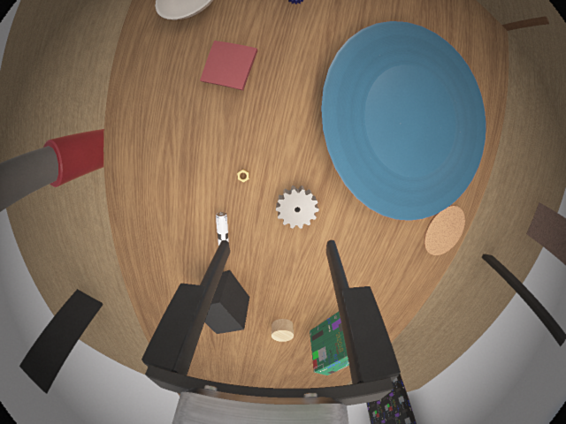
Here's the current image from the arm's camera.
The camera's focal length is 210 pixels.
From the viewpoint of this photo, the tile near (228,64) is one hundred eighty-four millimetres away.
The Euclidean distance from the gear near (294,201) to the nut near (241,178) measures sixty-six millimetres.
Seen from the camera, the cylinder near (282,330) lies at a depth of three hundred twenty-four millimetres.
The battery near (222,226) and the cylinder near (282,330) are two hundred eleven millimetres apart.
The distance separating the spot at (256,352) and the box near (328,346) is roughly one hundred ninety-three millimetres.
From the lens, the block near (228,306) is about two hundred fifty-four millimetres away.
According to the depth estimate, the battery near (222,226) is two hundred fifty-six millimetres from the camera.
